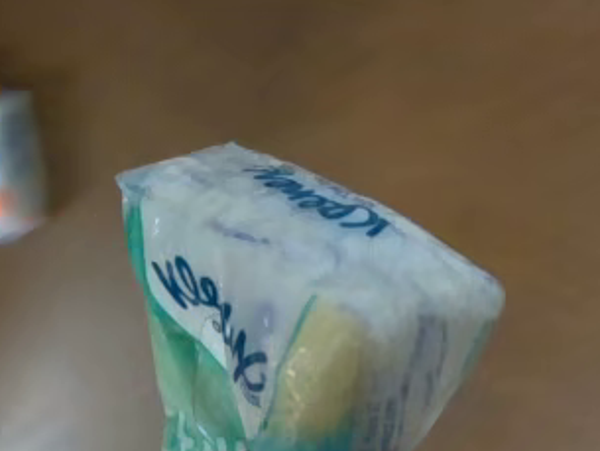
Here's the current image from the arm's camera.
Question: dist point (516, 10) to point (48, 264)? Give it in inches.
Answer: 8.0 inches

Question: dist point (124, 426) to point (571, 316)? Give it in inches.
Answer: 6.8 inches

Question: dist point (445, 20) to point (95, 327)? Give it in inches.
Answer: 6.9 inches

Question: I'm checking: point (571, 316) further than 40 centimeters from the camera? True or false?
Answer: false

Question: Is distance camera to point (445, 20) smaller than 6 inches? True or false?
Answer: false

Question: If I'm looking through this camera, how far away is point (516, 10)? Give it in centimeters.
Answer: 19.6 centimeters

